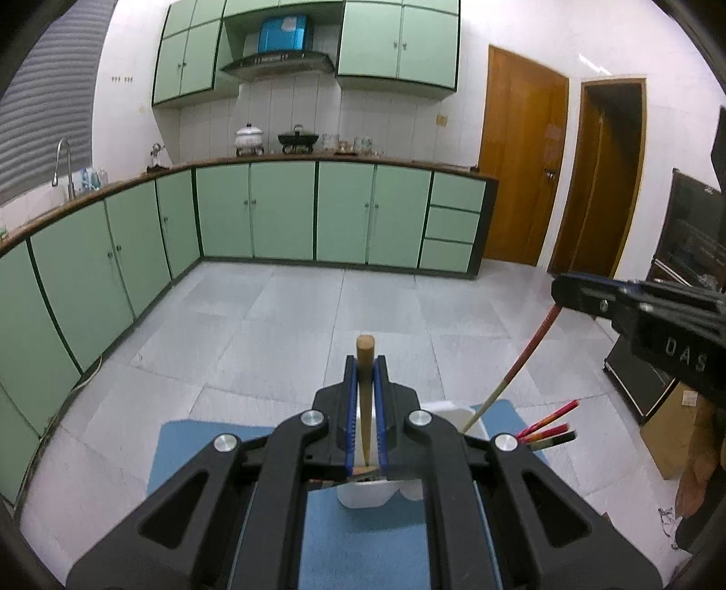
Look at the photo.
### Range to point [207, 315]? Measure in m. Round it.
1.4 metres

### How far from the camera would you say point [208, 219] is? Measure in m. Round it.
1.8 metres

### For the log: distance between point [208, 219] and point [207, 315]? Measure in m. Round it.
0.8 metres

### Give me the range from the camera to point [323, 192]. Measure in m. Round it.
1.7 metres

### I'm trying to tell which is farther from the camera, point [364, 516] or point [179, 384].
point [179, 384]

### For the log: distance between point [488, 156] and point [179, 384]? Measure in m. Round it.
2.6 metres

### the depth at point [488, 156]? Measure in m. Round it.
2.0 metres

